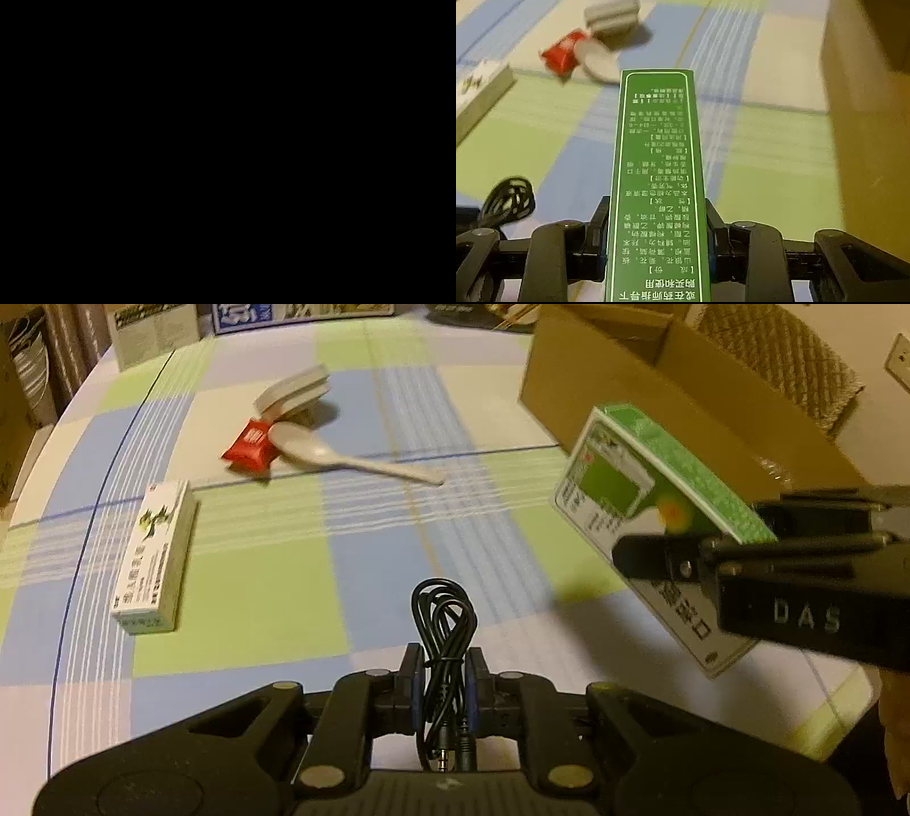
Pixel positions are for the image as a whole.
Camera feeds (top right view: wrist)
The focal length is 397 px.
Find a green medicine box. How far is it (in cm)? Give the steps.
Position in the image: (656, 170)
Edge pixels: (612, 193), (704, 193)
Apparent size = 704 − 612 = 92 px
Physical size ≈ 2.7 cm
Distance = focal length × physical size / apparent size = 397 × 2.7 / 92 = 11.7 cm
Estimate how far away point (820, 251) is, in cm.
8.2
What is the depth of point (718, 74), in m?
0.41
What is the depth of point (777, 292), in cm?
6.5
